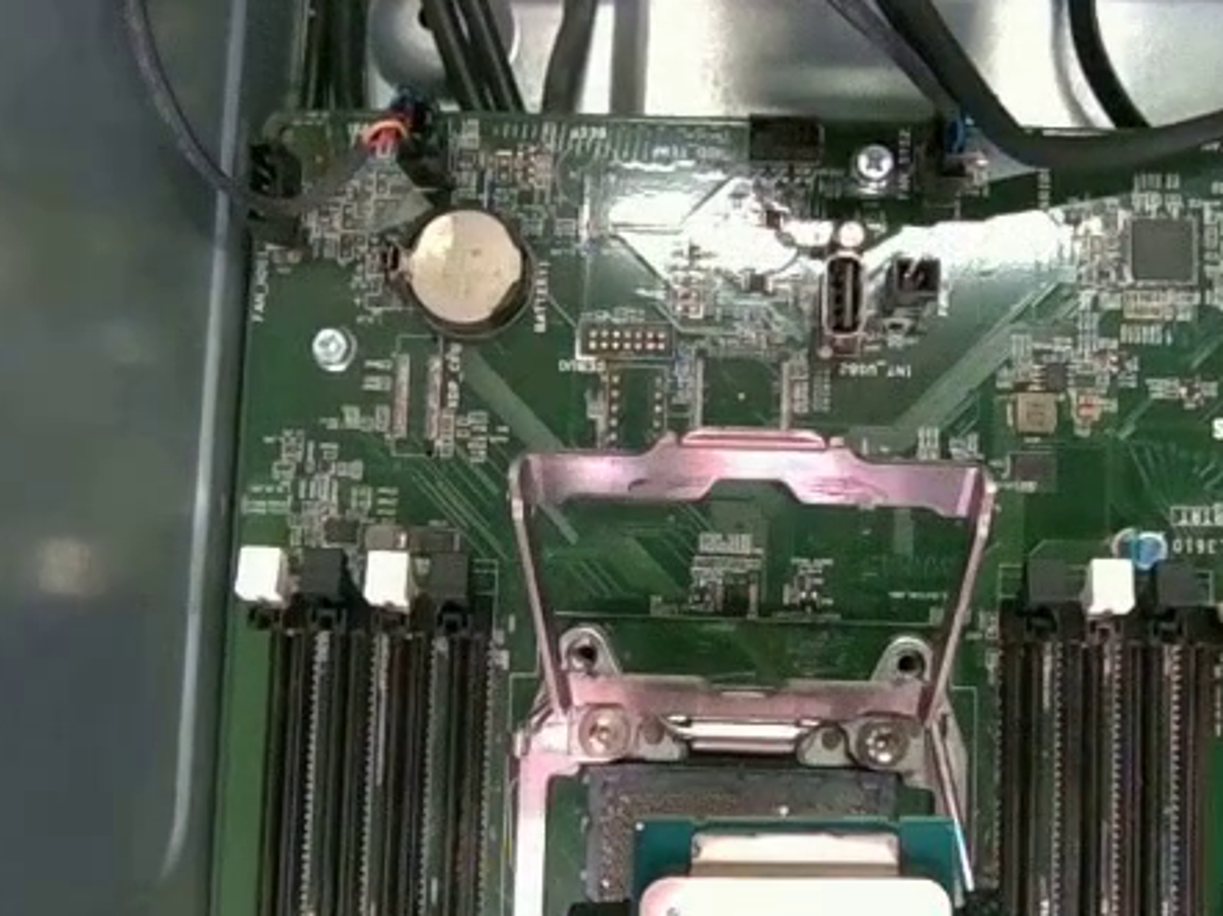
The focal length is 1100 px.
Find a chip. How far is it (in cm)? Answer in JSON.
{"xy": [1160, 244], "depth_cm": 19.4}
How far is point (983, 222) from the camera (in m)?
0.195
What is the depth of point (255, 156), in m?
0.185
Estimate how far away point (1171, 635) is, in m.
0.176
